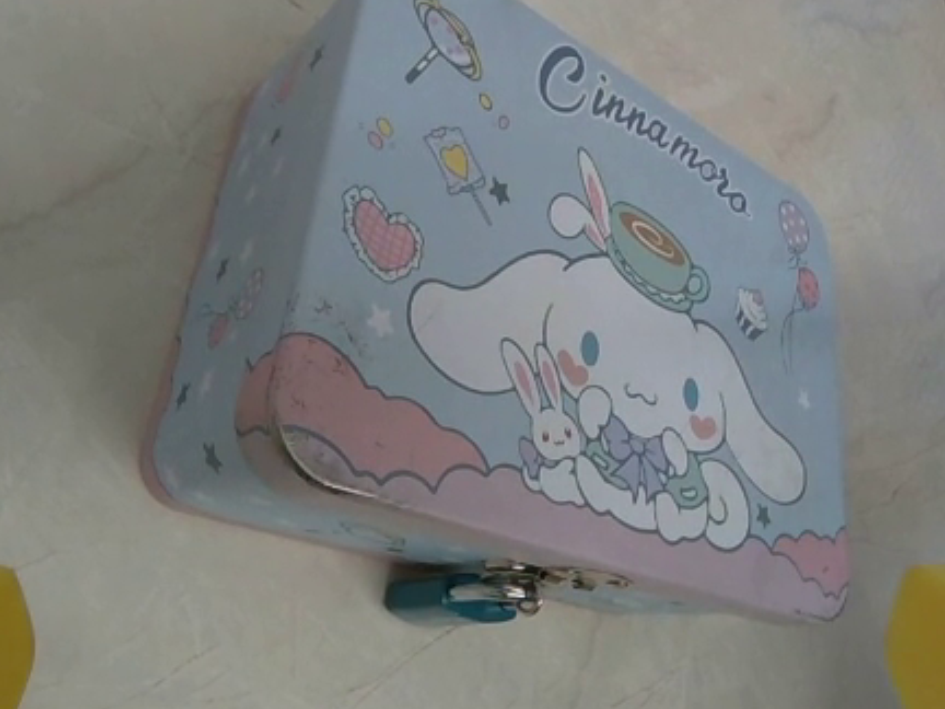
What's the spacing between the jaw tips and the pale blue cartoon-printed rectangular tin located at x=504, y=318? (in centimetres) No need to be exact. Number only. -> 9
